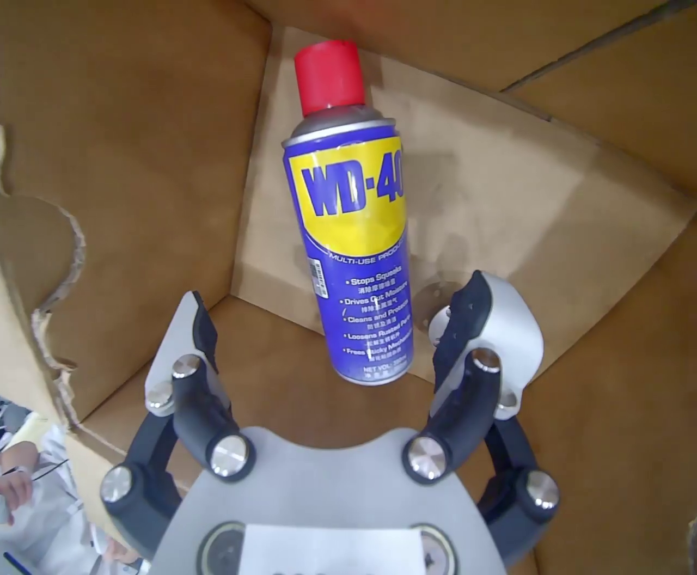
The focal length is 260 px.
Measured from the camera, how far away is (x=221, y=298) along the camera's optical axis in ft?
0.806

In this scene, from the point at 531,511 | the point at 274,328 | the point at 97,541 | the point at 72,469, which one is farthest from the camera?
the point at 97,541

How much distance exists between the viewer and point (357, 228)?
0.405 ft

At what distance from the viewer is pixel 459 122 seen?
152 mm

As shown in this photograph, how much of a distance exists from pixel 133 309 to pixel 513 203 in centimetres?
24.0

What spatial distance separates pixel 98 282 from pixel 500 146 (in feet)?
0.748

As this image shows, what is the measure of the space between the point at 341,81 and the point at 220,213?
119 millimetres

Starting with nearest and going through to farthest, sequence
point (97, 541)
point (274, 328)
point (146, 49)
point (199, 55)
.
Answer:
1. point (146, 49)
2. point (199, 55)
3. point (274, 328)
4. point (97, 541)

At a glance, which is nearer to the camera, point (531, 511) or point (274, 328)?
point (531, 511)

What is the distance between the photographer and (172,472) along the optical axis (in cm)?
13.2

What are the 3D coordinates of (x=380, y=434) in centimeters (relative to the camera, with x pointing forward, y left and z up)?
(19.0, -3.1, -11.6)

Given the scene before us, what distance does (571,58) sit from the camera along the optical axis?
7.3 cm

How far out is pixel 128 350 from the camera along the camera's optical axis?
15.3 centimetres

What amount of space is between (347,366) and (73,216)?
148mm

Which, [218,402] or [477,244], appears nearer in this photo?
[218,402]

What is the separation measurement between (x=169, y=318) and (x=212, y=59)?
0.519 feet

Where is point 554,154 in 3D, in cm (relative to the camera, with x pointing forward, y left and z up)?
(14.5, -13.0, 7.4)

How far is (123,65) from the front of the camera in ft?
0.285

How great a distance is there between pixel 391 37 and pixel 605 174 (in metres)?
0.148

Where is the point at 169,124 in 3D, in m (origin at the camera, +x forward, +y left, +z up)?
(0.116, 0.078, 0.071)

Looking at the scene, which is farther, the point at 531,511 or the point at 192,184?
the point at 192,184

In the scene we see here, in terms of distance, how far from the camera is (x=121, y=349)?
0.147 metres

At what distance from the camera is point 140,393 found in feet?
0.525
